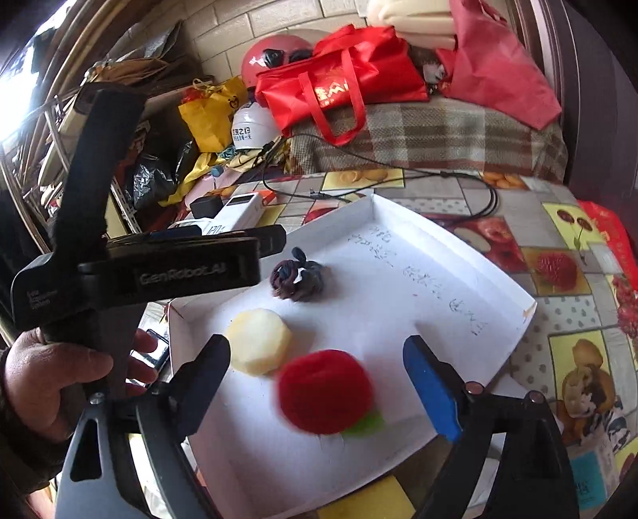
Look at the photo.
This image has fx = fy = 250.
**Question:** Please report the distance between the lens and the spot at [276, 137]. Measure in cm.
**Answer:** It's about 66.9 cm away.

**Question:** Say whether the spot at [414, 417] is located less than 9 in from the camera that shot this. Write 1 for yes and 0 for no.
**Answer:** 1

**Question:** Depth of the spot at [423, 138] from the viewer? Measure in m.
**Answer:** I'd say 0.462 m.

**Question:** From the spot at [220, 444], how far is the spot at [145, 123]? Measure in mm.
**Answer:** It's about 1189 mm.

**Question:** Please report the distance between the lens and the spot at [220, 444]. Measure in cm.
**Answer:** The depth is 16.4 cm.

